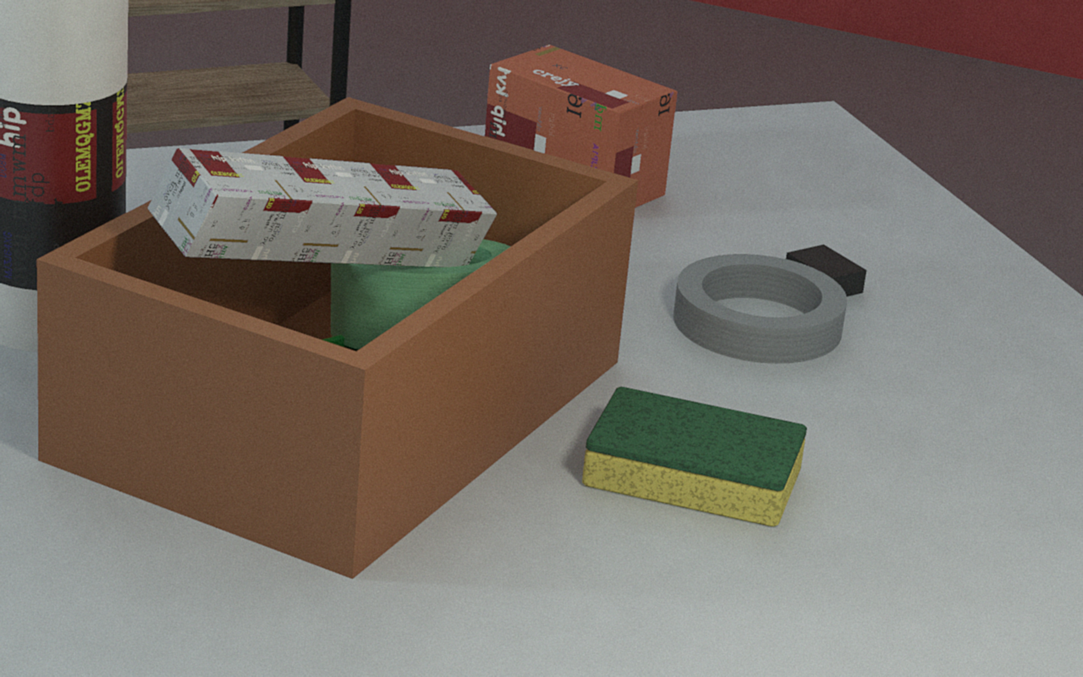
- How far away from the viewer does the box located at <584, 115> sit? Use cm. Roughly is fine. Say it as you would aloud.
- One hundred sixty-six centimetres.
- Compare the depth of the spot at <123, 162> and the spot at <324, 366>; which is closer to the camera?
- The spot at <324, 366>.
- In terms of depth, which comes first from the camera: the spot at <518, 130> or the sponge located at <695, 455>?
- The sponge located at <695, 455>.
- Please tell me the depth of the spot at <392, 220> as seen from the camera. Use cm. Roughly is fine. Say it as you would aloud.
- One hundred thirty-four centimetres.
